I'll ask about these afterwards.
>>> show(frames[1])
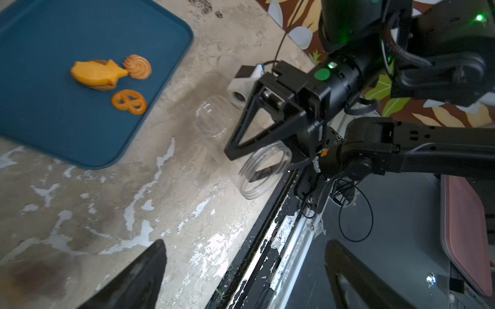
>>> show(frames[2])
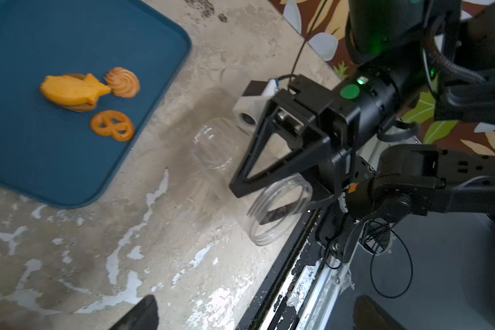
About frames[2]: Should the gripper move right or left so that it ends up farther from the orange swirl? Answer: right
